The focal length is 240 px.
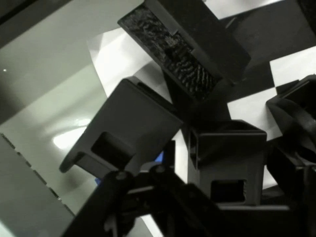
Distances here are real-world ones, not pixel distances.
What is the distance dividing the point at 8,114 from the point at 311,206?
0.659 feet

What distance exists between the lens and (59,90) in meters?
0.187

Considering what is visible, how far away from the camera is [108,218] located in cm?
9.0

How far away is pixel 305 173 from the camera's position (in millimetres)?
116

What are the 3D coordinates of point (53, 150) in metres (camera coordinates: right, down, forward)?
(-0.081, 0.025, 0.197)

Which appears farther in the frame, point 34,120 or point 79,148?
point 34,120

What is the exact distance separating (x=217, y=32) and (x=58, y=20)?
0.370 ft

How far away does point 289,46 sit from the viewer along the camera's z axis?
183 millimetres

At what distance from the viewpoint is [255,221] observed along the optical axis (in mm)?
86

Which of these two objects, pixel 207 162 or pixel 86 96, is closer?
pixel 207 162

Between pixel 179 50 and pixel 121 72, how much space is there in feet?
0.154

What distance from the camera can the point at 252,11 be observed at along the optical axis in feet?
0.584

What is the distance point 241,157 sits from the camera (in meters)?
0.150

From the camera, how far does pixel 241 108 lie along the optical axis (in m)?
0.190

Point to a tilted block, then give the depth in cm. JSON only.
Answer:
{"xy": [128, 121], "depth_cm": 14.6}

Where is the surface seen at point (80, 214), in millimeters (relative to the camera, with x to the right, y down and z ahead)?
(-29, 36, 93)

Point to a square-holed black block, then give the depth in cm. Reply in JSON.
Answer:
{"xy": [230, 158], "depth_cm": 15.1}

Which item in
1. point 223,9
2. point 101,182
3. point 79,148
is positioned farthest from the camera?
point 223,9
